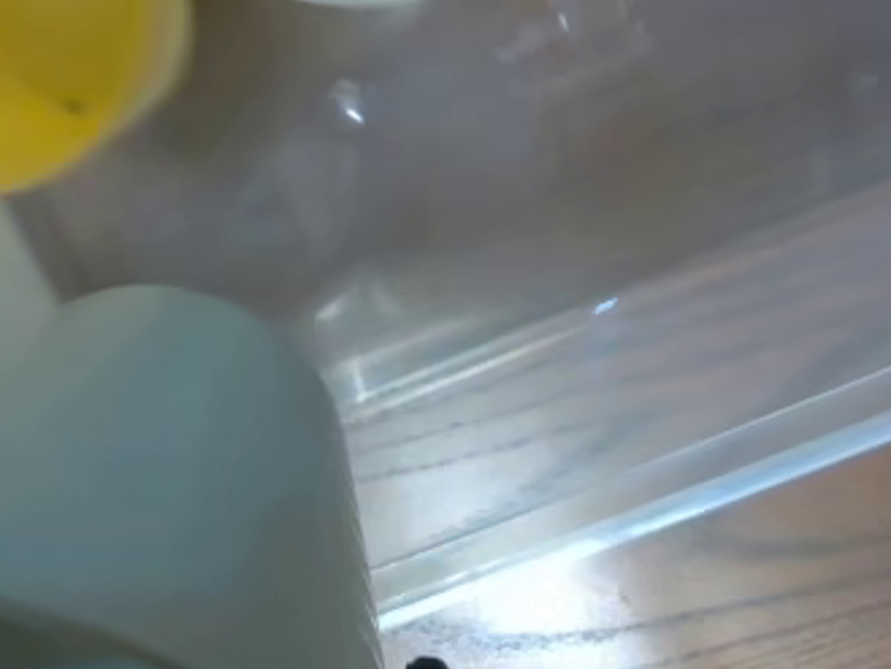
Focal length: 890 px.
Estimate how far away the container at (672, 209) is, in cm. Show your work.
True size ≈ 18.0 cm
Opposite edges: (388, 9), (388, 621)
Apparent size = 621 - 9 = 612 px
Depth = focal length · true size / apparent size = 890 · 18.0 / 612 = 26.2 cm
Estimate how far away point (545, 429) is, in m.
0.263
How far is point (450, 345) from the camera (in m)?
0.254
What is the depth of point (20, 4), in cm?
21.3
